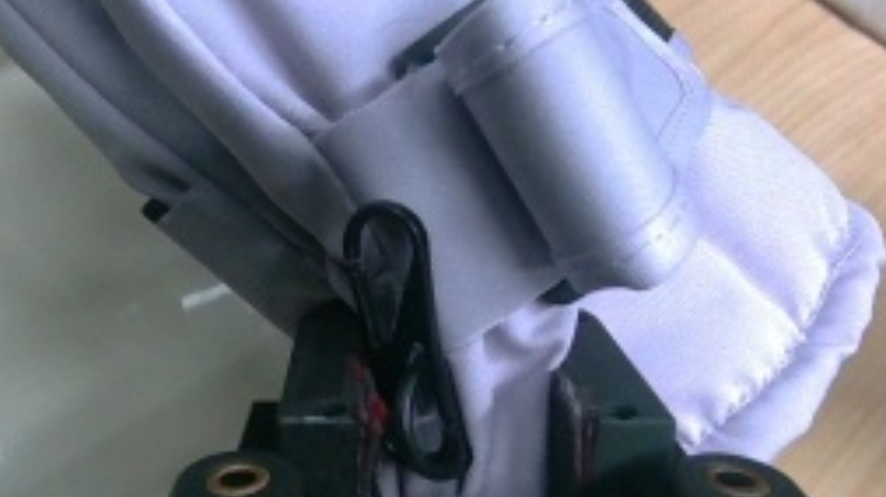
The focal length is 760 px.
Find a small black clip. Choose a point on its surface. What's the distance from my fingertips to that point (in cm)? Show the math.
Where the fingertips would meet: at (440, 380), depth: about 11.2 cm
Small black clip: at (390, 264), depth: about 8.5 cm
Forward = object depth - fingertip depth = 8.5 - 11.2 = -2.7 cm
Right of the fingertips: about -0.8 cm
Down from the fingertips: about -1.5 cm
Total distance = sqrt(forward^2 + right^2 + down^2) = sqrt((-2.7)^2 + (-0.8)^2 + (-1.5)^2) = 3.2 cm
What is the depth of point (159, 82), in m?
0.090
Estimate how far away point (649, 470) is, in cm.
7.6
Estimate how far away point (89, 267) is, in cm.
24.3
